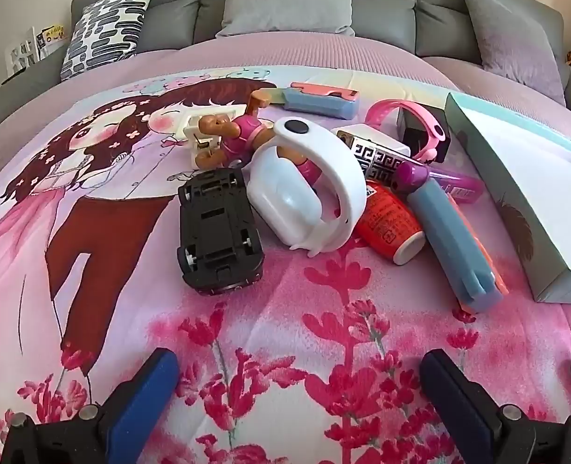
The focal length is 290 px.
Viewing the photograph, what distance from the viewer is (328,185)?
176 millimetres

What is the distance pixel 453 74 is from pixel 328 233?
749mm

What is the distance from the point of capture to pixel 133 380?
7.6 centimetres

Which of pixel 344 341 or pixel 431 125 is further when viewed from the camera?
pixel 431 125

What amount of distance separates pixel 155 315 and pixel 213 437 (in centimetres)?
6.0

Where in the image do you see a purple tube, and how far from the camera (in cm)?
(453, 183), 14.9 cm

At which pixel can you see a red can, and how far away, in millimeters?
[388,222], 131 millimeters

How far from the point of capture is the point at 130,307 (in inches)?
4.61

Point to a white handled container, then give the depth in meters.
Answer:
[309,187], 0.139 meters

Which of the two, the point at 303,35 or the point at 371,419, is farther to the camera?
the point at 303,35

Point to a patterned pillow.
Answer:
[110, 29]

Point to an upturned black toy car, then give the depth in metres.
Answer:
(219, 229), 0.119 metres

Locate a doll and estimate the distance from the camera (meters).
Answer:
[234,134], 0.157 meters

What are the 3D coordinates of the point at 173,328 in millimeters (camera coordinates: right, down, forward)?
(-48, 40, 111)

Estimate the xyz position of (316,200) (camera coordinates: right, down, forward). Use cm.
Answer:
(1.5, -1.6, 14.1)

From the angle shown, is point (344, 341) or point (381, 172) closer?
point (344, 341)

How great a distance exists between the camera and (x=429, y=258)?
0.136m

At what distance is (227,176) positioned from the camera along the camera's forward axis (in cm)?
14.7

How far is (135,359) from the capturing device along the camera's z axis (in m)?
0.100

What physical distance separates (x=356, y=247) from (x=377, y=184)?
0.037 meters

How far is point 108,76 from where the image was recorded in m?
0.620

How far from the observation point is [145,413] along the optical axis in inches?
2.74

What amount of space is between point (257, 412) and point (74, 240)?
151 millimetres
